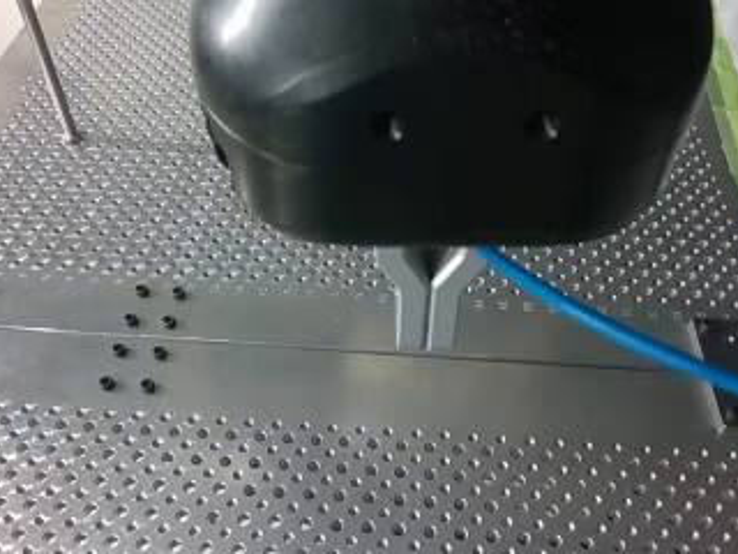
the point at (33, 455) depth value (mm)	478
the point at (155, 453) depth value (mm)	480
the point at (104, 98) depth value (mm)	758
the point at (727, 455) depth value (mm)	486
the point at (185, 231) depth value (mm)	626
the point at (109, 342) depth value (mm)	543
